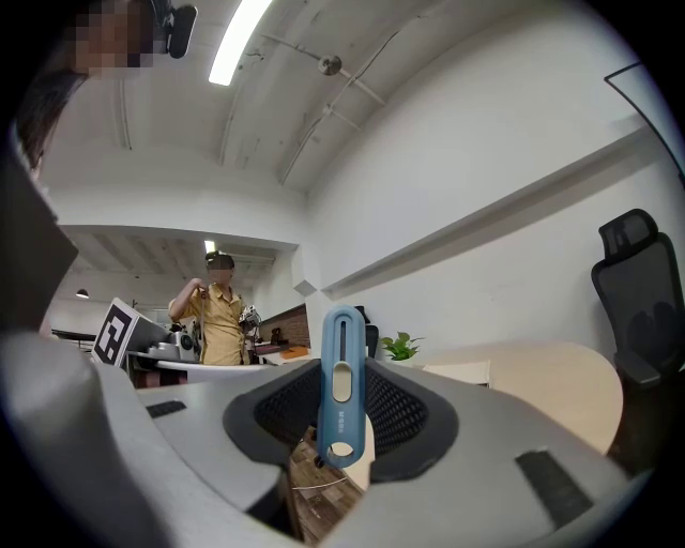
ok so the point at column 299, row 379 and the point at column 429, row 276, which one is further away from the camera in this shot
the point at column 429, row 276
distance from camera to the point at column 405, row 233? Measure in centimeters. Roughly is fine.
107cm
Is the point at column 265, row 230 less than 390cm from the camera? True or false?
true
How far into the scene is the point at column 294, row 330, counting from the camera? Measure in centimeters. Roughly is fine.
304cm
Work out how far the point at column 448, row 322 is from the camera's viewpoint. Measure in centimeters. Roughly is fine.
92cm
